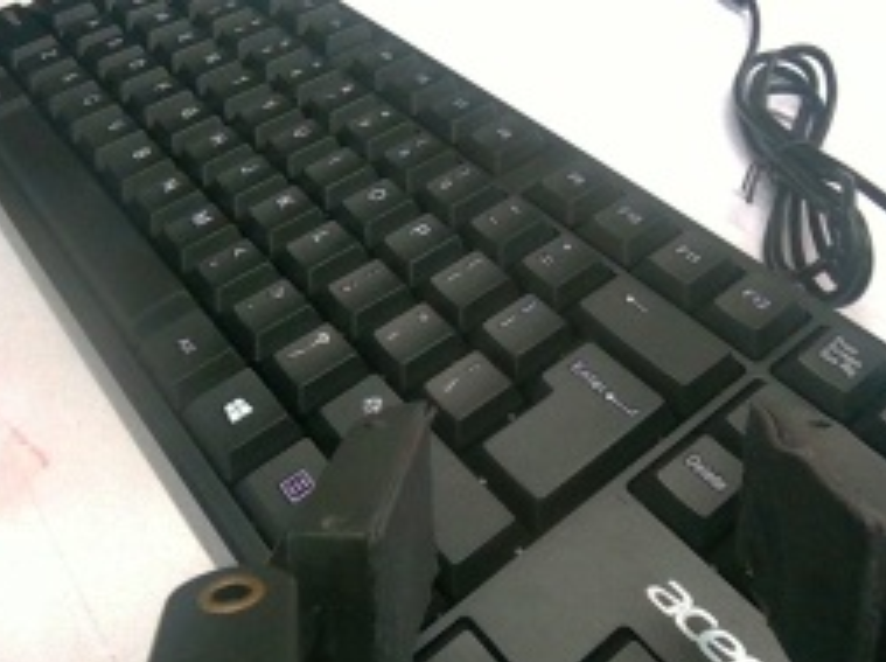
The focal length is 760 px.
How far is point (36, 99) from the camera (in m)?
0.23
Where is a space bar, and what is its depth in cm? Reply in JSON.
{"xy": [127, 274], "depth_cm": 18.1}
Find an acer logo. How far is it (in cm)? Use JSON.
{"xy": [726, 653], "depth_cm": 12.3}
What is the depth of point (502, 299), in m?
0.17
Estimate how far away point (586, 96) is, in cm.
25.6
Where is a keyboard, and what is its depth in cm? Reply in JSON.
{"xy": [327, 243], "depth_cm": 18.0}
